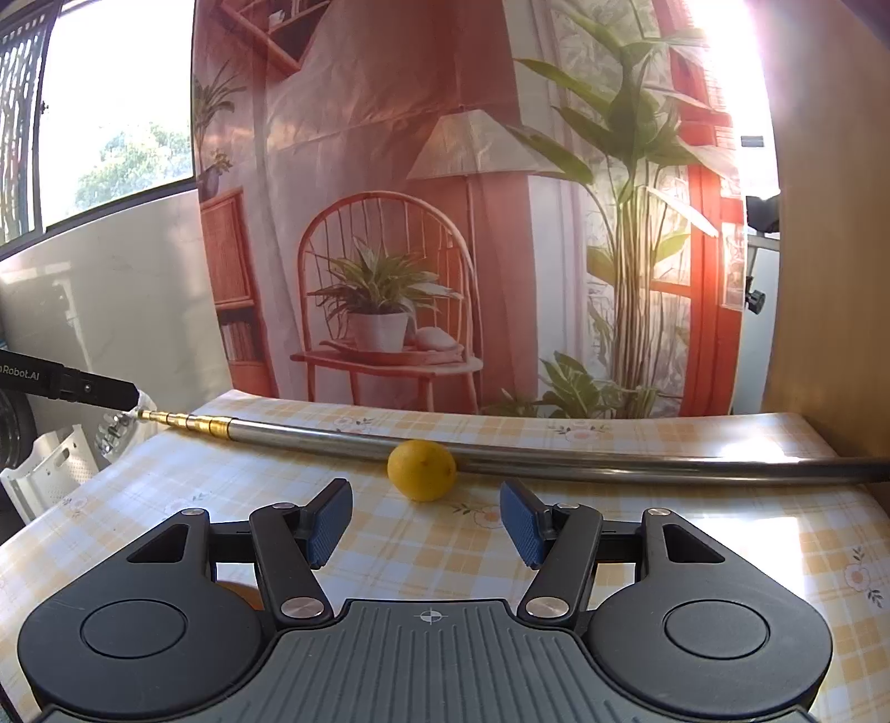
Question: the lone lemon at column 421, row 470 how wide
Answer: about 5.5 centimeters

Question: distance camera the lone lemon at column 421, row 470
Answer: about 34.2 centimeters

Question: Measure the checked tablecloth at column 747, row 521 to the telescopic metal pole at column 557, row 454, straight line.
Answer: about 19.1 centimeters

